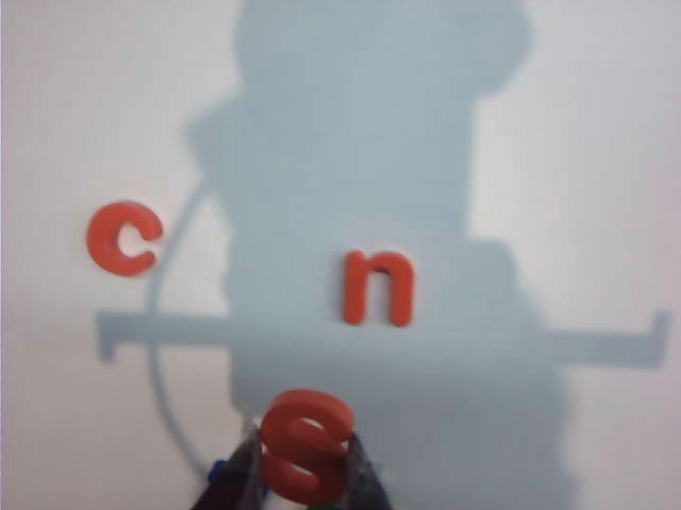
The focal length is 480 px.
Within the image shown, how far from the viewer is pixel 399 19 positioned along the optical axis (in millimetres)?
140

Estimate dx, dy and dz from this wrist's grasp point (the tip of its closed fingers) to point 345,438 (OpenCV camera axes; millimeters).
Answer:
(9, 2, 8)

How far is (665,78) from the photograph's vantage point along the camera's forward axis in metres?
0.138

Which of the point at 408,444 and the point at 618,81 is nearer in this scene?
the point at 618,81

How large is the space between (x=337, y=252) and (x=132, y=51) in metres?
0.088

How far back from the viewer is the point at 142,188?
15.7cm

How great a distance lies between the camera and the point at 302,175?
152mm

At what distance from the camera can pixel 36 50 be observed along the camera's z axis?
5.93 inches

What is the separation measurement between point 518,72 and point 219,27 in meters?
0.089

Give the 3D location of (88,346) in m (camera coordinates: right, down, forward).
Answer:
(-0.090, 0.033, 0.170)

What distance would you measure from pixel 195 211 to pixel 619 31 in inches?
5.37

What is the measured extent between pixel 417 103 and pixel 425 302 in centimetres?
6.2

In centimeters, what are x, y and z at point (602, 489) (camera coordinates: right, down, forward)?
(8.7, 8.0, 16.5)

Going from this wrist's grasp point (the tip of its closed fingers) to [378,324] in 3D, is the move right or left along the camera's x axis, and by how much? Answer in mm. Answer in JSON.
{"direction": "right", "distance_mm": 19}

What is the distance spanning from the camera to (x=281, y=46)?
0.144 m

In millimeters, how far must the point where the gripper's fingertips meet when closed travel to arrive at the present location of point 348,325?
67

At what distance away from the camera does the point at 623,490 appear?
0.165m

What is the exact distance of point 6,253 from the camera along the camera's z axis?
16.5cm

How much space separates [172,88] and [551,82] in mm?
113

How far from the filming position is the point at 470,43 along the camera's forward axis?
0.140 m

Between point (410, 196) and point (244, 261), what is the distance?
0.058 metres

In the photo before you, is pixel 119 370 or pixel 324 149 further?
pixel 119 370

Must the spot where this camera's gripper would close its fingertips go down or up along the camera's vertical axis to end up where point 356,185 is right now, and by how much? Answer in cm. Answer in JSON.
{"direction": "up", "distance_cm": 5.8}

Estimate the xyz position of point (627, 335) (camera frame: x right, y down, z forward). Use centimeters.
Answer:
(8.9, 2.6, 15.4)
